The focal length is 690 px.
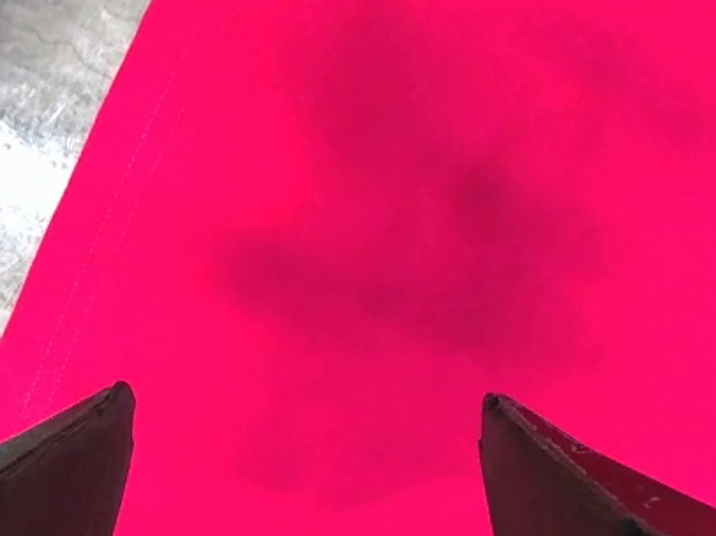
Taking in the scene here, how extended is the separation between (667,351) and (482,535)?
0.095m

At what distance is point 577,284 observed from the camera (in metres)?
0.226

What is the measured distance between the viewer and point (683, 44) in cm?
20.4

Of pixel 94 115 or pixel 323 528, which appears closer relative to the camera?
pixel 94 115

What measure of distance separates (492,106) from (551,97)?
0.056ft

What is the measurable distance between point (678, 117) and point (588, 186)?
1.26 inches

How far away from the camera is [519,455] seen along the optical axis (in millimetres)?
119

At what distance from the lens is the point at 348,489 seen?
9.57 inches

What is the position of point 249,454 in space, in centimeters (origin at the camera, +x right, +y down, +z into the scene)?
(-3.8, 6.5, 23.4)

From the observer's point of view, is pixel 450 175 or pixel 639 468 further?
pixel 639 468

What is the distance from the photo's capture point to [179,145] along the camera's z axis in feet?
0.652

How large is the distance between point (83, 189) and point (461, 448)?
5.96 inches

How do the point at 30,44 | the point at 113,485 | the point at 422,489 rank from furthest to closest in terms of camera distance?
the point at 422,489
the point at 30,44
the point at 113,485

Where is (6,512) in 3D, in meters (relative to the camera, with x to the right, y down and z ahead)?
(-0.048, 0.033, 0.089)

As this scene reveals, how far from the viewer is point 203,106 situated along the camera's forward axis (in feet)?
0.643

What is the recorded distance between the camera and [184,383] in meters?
0.223

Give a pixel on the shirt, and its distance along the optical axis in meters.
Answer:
[477,161], 0.209 meters

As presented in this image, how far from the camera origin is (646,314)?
23.2 cm
